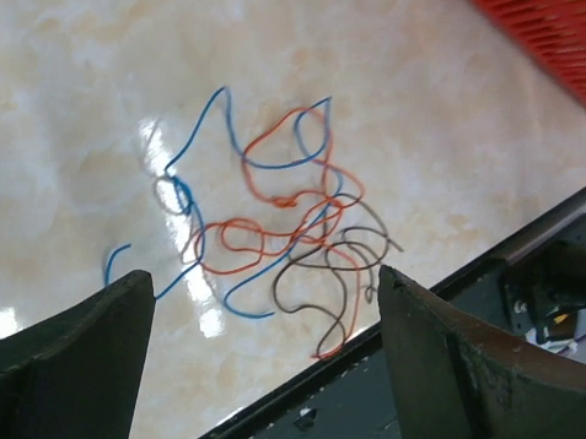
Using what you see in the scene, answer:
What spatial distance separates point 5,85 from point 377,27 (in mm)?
262

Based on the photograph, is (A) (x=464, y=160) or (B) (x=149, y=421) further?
(A) (x=464, y=160)

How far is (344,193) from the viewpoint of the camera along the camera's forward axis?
1.142 ft

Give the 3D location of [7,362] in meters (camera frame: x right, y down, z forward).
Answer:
(-0.046, 0.023, 0.075)

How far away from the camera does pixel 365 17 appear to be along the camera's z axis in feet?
1.177

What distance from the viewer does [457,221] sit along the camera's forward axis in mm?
440

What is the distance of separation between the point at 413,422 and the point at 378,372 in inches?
11.13

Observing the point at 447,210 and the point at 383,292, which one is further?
the point at 447,210

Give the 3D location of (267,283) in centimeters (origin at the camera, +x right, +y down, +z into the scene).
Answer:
(-1.7, 4.3, 31.7)

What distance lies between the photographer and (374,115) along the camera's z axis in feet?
1.210

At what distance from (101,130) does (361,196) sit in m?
0.196

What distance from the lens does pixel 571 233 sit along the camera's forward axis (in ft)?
1.807

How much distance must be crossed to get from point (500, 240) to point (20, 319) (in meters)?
0.427

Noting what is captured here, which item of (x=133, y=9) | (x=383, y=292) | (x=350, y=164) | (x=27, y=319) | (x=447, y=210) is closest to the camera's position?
(x=383, y=292)

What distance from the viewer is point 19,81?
222 mm

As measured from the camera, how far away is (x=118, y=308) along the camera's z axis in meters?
0.111

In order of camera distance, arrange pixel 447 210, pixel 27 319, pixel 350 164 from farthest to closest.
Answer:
pixel 447 210, pixel 350 164, pixel 27 319

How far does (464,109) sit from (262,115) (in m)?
0.218

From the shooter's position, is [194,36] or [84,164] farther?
[194,36]

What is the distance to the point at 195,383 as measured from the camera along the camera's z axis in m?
0.289

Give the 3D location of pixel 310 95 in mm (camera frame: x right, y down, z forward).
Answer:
(11, -86, 331)

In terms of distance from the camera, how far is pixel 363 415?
37.3cm

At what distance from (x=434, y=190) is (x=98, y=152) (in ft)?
0.920
